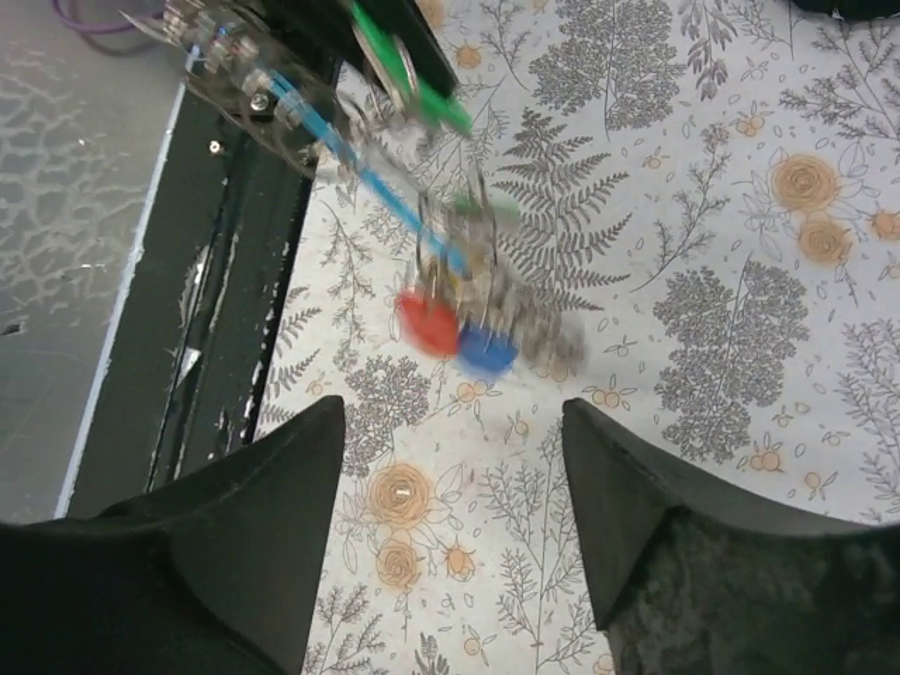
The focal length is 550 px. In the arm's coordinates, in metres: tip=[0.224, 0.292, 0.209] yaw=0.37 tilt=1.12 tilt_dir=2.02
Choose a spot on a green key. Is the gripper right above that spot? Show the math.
Green key: pixel (439, 108)
Where the gripper would land: (507, 451)
Gap right in the picture ≈ 0.004 m
Gap up in the picture ≈ 0.063 m
Picture right, in the arm's axes = (cos(yaw), sin(yaw)) = (cos(0.37), sin(0.37)) = (0.932, 0.362)
Picture up, in the arm's axes = (-sin(yaw), cos(yaw)) = (-0.362, 0.932)
Move = gap right × picture right + gap up × picture up = 0.004 × (0.932, 0.362) + 0.063 × (-0.362, 0.932) = (-0.019, 0.060) m
New position = tip + move = (0.224, 0.292) + (-0.019, 0.060) = (0.205, 0.352) m
Length of the move = √((-0.019)² + 0.060²) = 0.063 m
Lined up (within 0.02 m)? 0.063 ≥ 0.02, so no
